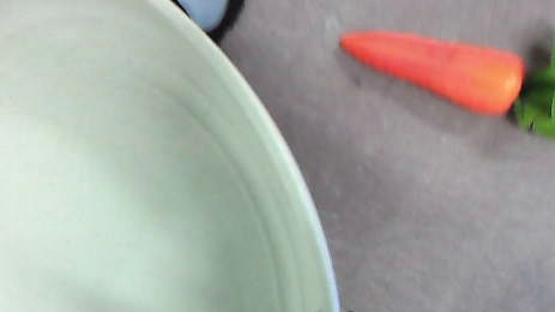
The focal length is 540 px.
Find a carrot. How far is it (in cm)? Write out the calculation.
Pixel: (478, 77)
Opposite edges: (348, 52), (520, 87)
Span in the image = sqrt((520 - 348)^2 + (87 - 52)^2) = 176 px
Physical span: about 13.0 cm
Depth = focal length * physical span / span in the image = 540 * 13.0 / 176 = 39.9 cm
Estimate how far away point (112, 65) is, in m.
0.152
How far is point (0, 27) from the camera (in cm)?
15.4
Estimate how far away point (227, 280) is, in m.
0.163
